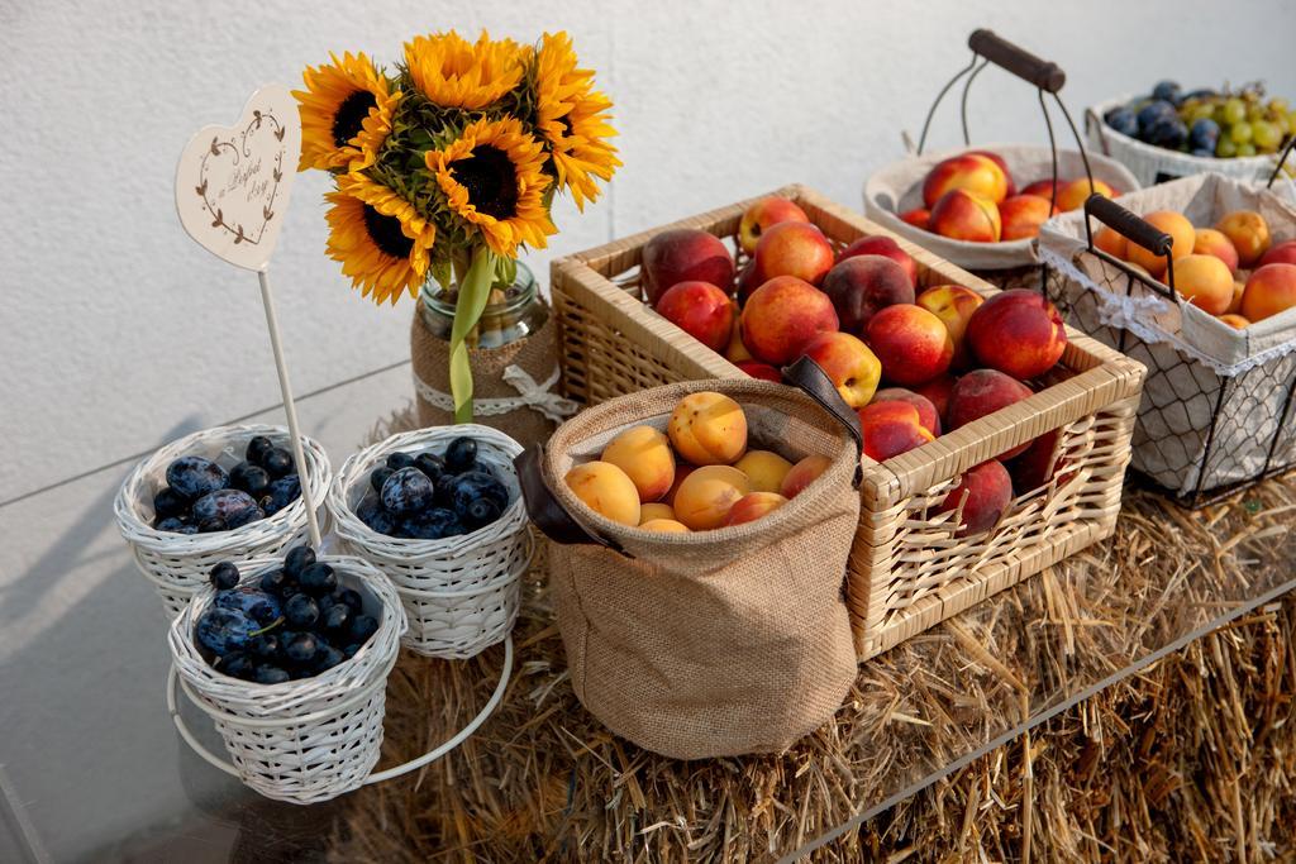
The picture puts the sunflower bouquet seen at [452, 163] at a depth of 1.24 m.
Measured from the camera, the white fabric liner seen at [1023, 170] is 1.74 m away.
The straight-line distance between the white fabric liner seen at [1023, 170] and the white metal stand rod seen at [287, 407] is 0.84 m.
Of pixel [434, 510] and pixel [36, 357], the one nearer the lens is pixel [434, 510].
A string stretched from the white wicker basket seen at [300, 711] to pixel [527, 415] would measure 0.38 m.
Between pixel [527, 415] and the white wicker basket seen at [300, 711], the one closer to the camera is the white wicker basket seen at [300, 711].
